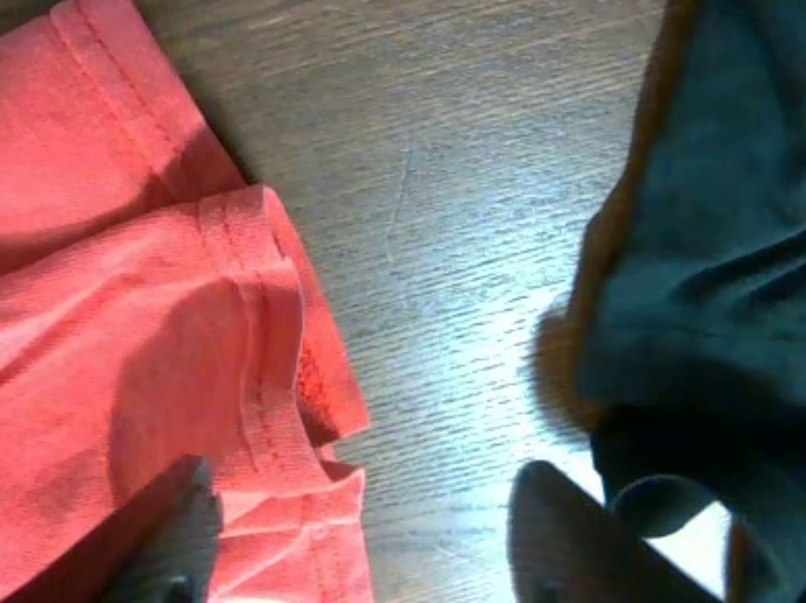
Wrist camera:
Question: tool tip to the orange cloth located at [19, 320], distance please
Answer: It measures 3.4 inches.

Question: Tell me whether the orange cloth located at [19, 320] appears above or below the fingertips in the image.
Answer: In the image, the orange cloth located at [19, 320] is above the fingertips.

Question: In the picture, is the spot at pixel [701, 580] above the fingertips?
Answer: No.

